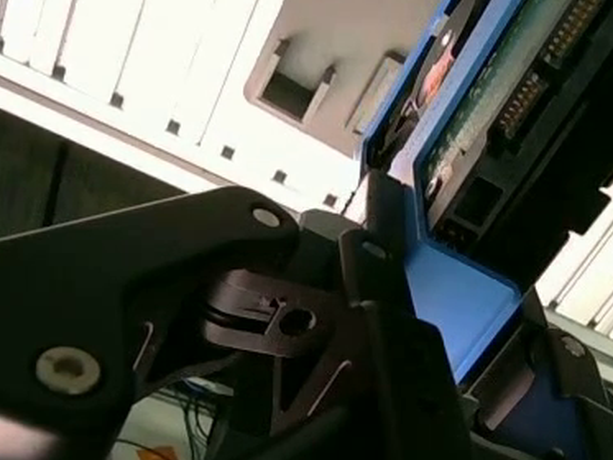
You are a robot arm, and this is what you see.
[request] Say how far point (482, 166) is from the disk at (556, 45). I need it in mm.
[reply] 25
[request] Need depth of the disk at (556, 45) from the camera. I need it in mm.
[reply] 115
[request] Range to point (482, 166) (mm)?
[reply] 123
